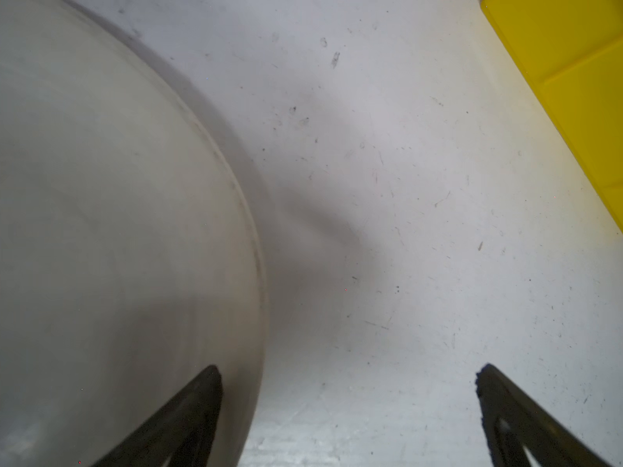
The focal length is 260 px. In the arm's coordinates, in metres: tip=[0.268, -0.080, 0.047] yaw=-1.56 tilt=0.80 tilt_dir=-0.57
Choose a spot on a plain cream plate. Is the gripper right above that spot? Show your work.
Plain cream plate: pixel (97, 222)
Spot straight below the gripper: (307, 353)
Error right in the image ≈ -0.082 m
Error up in the image ≈ 0.053 m
Image right, in the arm's axes = (cos(yaw), sin(yaw)) = (cos(-1.56), sin(-1.56)) = (0.011, -1.000)
Image up, in the arm's axes = (-sin(yaw), cos(yaw)) = (1.000, 0.011)
Move = error right * image right + error up * image up = -0.082 * (0.011, -1.000) + 0.053 * (1.000, 0.011) = (0.052, 0.083) m
Target = tip + move = (0.268, -0.080) + (0.052, 0.083) = (0.320, 0.003) m
Length of the move = sqrt(0.052^2 + 0.083^2) = 0.098 m
Lined up (within 0.02 m)? 0.098 >= 0.02, so no
